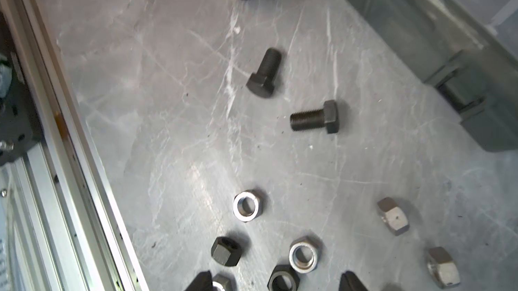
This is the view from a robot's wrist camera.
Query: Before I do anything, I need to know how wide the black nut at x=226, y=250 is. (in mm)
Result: approximately 25 mm
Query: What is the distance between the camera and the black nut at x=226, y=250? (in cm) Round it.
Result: approximately 19 cm
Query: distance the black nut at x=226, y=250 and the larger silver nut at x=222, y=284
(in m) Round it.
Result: approximately 0.03 m
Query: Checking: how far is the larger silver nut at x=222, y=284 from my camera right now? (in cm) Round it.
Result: approximately 20 cm
